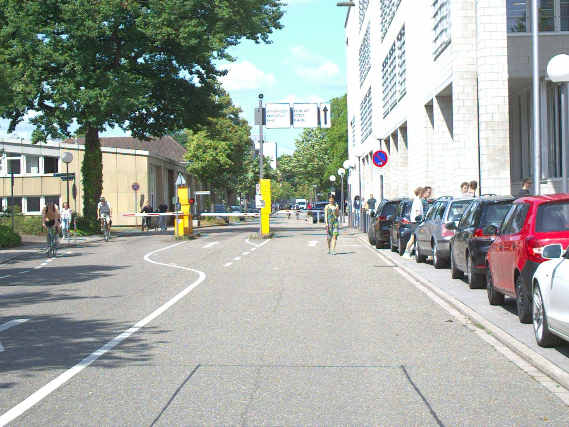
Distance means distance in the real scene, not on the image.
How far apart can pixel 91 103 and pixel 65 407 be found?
157ft

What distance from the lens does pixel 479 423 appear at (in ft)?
28.1

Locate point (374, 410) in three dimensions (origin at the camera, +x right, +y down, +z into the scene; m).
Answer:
(0.68, 1.47, 9.16)

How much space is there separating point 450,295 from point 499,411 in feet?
33.7

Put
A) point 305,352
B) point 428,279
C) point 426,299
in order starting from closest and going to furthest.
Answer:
point 305,352
point 426,299
point 428,279

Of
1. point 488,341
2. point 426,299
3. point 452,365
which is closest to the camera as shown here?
point 452,365

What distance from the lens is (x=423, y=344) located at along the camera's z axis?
13151mm

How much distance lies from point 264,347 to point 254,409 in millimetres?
3694

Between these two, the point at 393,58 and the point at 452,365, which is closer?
the point at 452,365

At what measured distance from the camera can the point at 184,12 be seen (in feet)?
178

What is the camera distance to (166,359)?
39.7 ft

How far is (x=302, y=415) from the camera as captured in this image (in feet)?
29.1

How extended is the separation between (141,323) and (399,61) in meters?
48.3

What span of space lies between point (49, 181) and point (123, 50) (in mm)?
19551

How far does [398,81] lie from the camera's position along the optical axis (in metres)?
64.6

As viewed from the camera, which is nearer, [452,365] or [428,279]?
[452,365]

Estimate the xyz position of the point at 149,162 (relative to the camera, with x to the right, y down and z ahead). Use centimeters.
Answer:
(-872, -327, 7865)

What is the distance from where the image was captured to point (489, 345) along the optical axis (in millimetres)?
13234

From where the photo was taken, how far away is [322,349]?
12857 mm

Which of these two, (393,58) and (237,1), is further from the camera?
(393,58)

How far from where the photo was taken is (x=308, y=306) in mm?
17883

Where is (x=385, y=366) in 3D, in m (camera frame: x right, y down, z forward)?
(0.94, 1.42, 11.40)

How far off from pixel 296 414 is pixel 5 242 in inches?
1371
